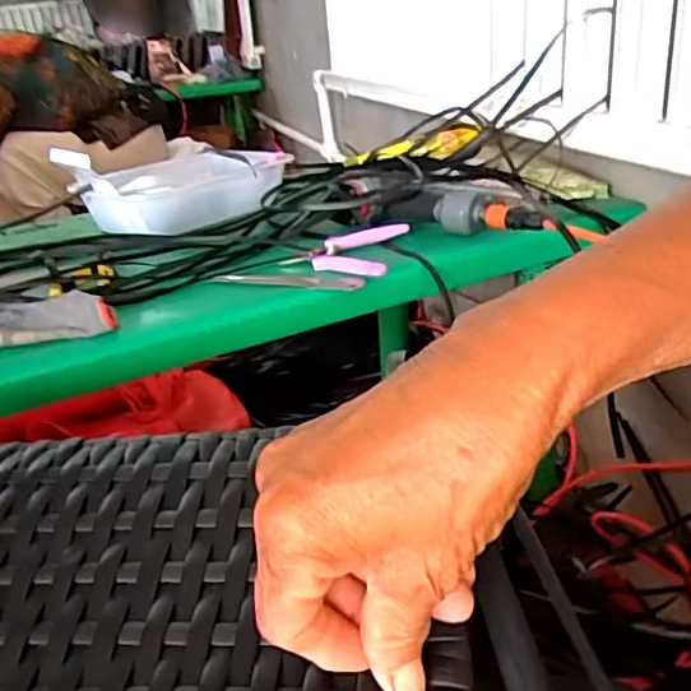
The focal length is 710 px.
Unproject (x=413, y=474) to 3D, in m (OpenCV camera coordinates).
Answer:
(0.018, 0.035, 0.191)

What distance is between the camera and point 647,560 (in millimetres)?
959

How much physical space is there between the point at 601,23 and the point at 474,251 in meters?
0.333

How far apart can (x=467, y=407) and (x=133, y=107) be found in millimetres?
2170

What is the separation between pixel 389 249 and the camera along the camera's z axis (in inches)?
31.87

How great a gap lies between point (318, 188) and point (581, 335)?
0.702 m

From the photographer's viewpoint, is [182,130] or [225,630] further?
[182,130]

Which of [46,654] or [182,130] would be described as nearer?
[46,654]

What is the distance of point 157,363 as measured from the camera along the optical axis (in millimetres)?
660

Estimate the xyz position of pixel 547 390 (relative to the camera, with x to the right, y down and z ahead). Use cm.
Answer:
(5.5, 1.2, 19.3)

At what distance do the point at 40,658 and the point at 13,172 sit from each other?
6.766 ft

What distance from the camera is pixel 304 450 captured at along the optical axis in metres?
0.208

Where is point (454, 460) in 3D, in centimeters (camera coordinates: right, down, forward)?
(2.9, 3.1, 18.9)

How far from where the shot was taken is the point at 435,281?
778mm

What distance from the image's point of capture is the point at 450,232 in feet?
2.721

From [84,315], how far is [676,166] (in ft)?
2.004

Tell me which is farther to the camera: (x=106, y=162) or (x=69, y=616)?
(x=106, y=162)

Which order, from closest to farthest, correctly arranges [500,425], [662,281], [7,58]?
1. [500,425]
2. [662,281]
3. [7,58]

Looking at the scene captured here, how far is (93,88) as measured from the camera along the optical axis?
2.062m

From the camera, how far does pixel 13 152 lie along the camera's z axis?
6.655 ft

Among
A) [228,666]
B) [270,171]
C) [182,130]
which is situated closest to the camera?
[228,666]

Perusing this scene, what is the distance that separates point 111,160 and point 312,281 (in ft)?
5.296

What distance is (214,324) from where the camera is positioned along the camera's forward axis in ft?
2.230
